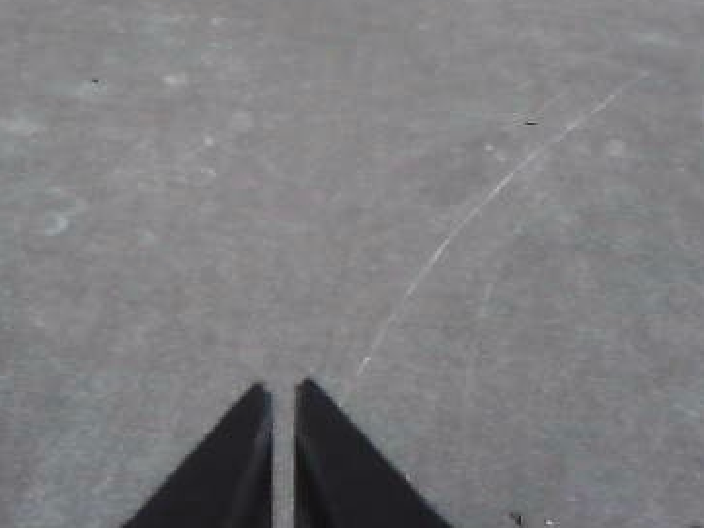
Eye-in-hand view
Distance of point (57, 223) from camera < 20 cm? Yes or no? no
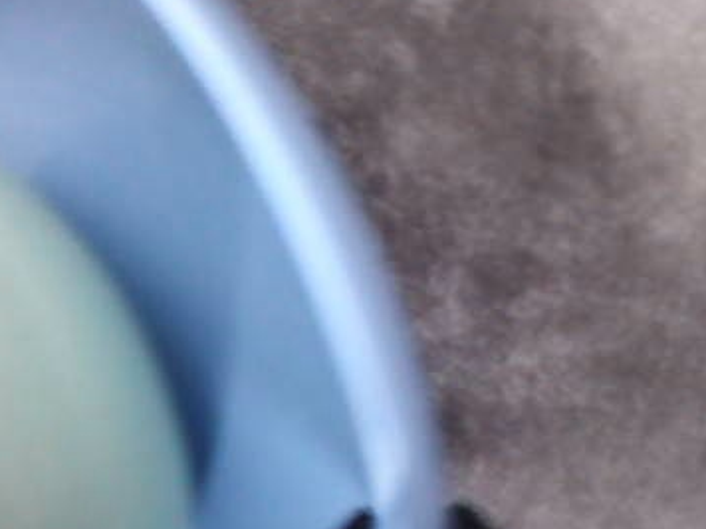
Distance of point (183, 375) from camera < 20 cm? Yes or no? yes
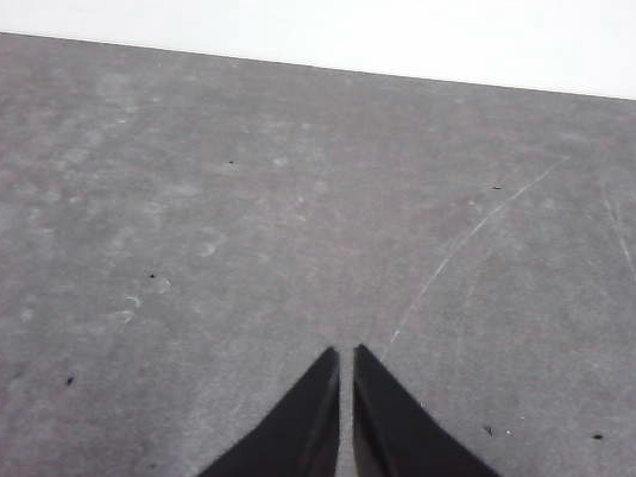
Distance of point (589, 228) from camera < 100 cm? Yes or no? yes
